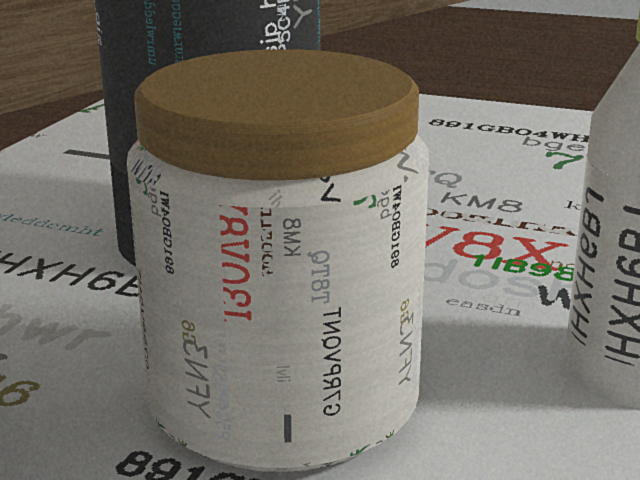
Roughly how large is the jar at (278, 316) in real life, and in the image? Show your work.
Real size ~ 12.6 cm
Edge pixels: (278, 49), (278, 471)
Size in the image = 471 - 49 = 422 px
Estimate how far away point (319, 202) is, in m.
0.254
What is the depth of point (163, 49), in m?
0.366
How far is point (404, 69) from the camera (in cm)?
368.2
